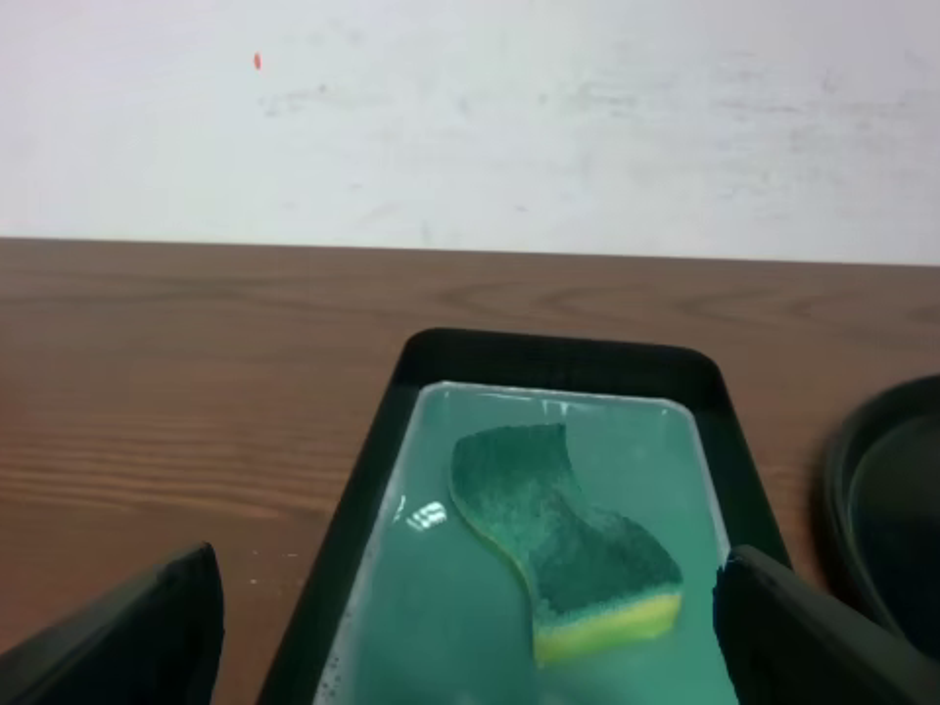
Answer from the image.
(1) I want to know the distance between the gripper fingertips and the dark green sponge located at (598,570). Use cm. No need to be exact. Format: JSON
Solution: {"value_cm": 18}
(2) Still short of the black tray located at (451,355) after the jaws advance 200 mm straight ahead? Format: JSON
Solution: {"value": true}
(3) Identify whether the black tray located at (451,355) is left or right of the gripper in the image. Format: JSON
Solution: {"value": "left"}
